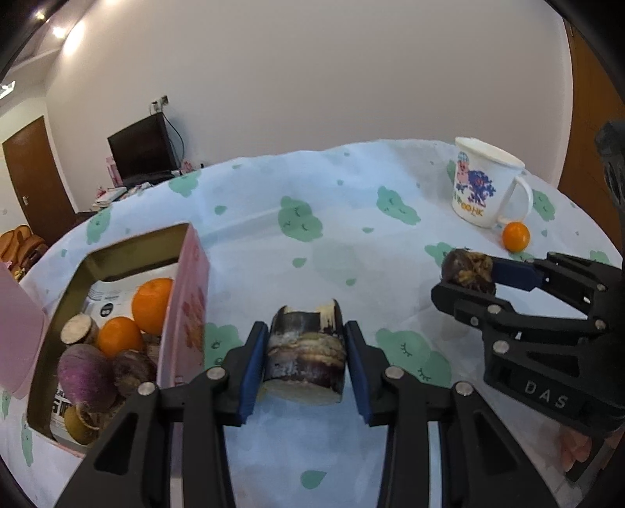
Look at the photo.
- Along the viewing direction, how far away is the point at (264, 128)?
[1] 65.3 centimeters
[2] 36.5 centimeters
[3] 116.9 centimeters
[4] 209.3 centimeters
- [3]
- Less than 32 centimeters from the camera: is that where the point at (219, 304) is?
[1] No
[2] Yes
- [2]
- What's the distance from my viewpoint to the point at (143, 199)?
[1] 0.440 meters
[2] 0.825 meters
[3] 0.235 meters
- [3]
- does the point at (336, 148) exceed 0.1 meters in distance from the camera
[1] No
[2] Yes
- [2]
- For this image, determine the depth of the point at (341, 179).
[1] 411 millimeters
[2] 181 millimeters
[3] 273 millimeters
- [3]
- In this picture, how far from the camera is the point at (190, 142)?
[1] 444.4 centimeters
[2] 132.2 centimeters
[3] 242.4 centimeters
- [2]
